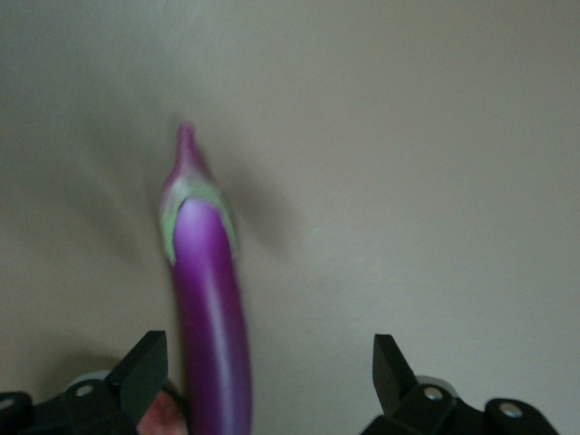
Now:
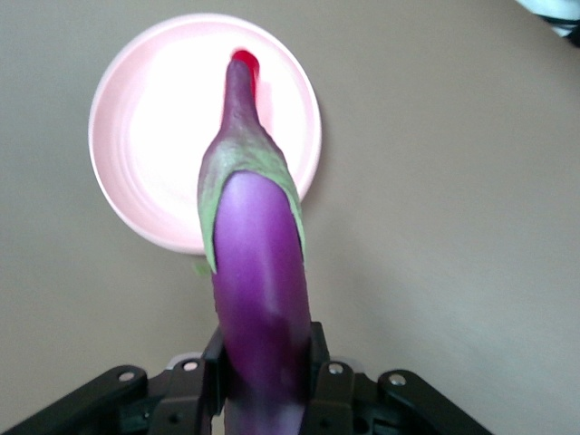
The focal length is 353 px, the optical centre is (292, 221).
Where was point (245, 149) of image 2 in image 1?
moved
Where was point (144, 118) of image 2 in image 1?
out of view
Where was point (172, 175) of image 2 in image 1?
out of view
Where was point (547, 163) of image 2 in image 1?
out of view
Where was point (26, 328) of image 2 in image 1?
out of view
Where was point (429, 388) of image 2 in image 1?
on the gripper
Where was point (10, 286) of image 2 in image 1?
out of view
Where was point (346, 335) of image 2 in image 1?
out of view
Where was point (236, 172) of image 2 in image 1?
moved
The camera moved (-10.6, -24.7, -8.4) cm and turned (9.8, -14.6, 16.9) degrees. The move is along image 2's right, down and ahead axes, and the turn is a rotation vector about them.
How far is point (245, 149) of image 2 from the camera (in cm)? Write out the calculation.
Same point in image 1: it moved, so can't triangulate
Depth ≈ 12.5 cm
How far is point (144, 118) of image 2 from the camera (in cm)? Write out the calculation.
Same point in image 1: out of view, so can't triangulate
Depth ≈ 31.2 cm
